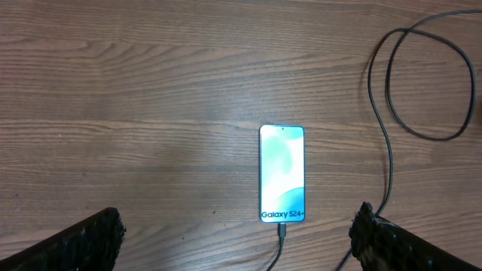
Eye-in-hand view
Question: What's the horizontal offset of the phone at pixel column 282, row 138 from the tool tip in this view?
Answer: Right by 2.6 in

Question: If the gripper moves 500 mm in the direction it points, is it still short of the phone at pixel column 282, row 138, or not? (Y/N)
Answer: N

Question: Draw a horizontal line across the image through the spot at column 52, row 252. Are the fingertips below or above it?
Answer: Above

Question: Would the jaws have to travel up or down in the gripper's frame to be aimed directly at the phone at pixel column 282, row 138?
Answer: Down

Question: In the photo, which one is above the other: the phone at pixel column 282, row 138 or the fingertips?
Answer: The phone at pixel column 282, row 138

